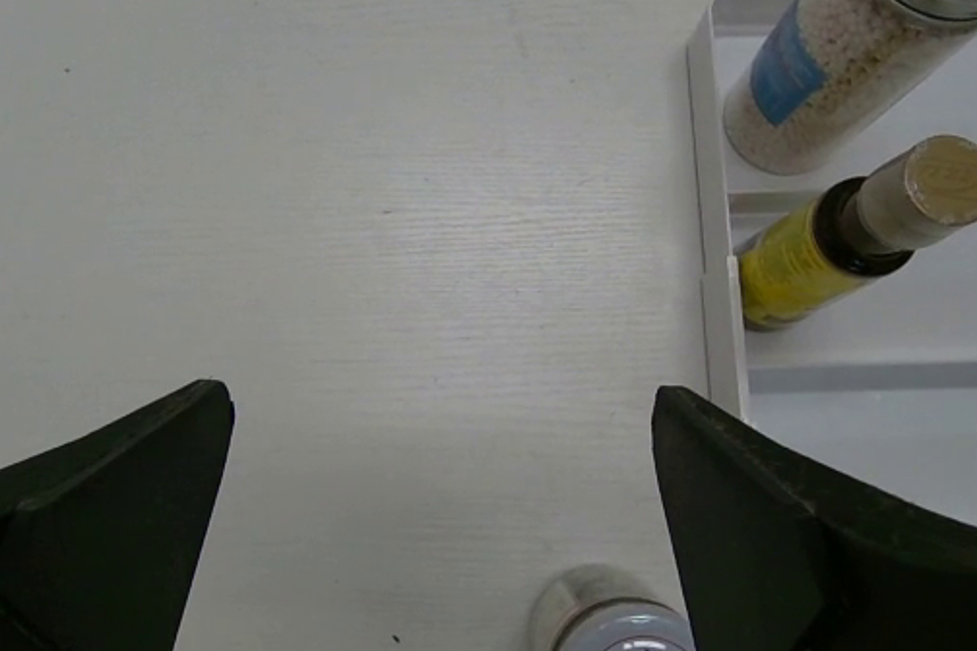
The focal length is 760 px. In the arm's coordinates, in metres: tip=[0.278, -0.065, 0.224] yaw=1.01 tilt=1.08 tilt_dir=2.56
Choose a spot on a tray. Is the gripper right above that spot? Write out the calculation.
Tray: at (946, 384)
Where the gripper would land: (438, 441)
Error right in the picture ≈ 0.241 m
Error up in the picture ≈ 0.028 m
Picture right, in the arm's axes = (cos(yaw), sin(yaw)) = (cos(1.01), sin(1.01)) = (0.532, 0.847)
Picture up, in the arm's axes = (-sin(yaw), cos(yaw)) = (-0.847, 0.532)
Move = error right × picture right + error up × picture up = 0.241 × (0.532, 0.847) + 0.028 × (-0.847, 0.532) = (0.104, 0.219) m
New position = tip + move = (0.278, -0.065) + (0.104, 0.219) = (0.382, 0.154) m
Distance to move = √(0.104² + 0.219²) = 0.242 m
Lined up (within 0.02 m)? 0.242 ≥ 0.02, so no
